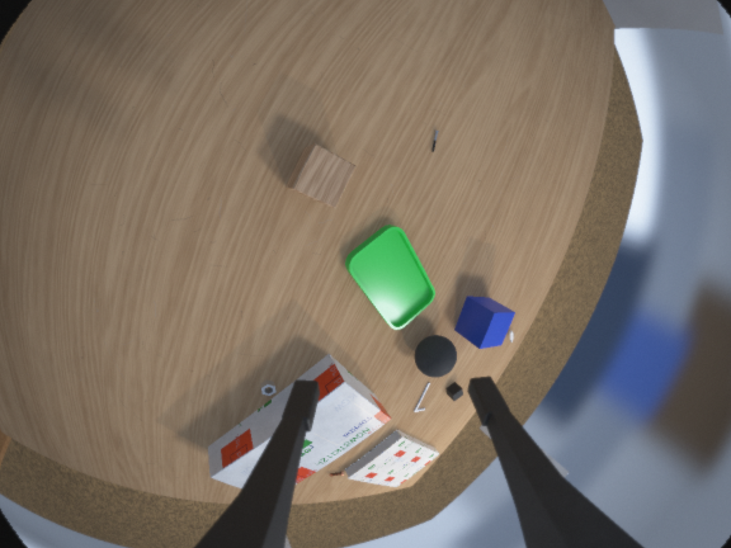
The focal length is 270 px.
[request] Which is closer: the nut at (268, 390), the book at (392, 461)?
[reply] nut
[request] Which is closer: the point at (547, 223), the tray at (391, 275)?
[reply] tray at (391, 275)
[request] Which is closer: the hex key at (421, 398), the box at (326, 438)?
[reply] box
[request] Which is closer: the ball at (435, 355), the point at (307, 250)?
[reply] point at (307, 250)
[request] Which is closer: the block at (484, 321), the point at (358, 143)?
[reply] point at (358, 143)
